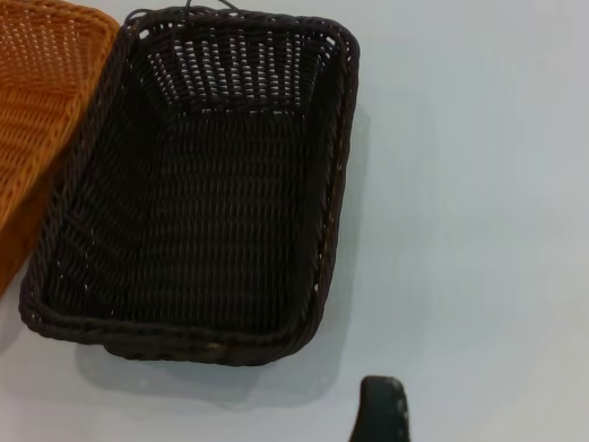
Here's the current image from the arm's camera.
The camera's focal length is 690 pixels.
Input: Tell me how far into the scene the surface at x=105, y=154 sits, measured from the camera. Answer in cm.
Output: 55.4 cm
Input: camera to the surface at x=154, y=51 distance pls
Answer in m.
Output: 0.621 m
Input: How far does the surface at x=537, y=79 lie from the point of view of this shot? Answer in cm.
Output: 62.5 cm
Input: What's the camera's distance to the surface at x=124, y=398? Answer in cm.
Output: 50.3 cm
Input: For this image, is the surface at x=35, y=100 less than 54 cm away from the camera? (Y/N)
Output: N
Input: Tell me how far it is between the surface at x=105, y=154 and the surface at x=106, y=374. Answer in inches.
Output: 6.8 in
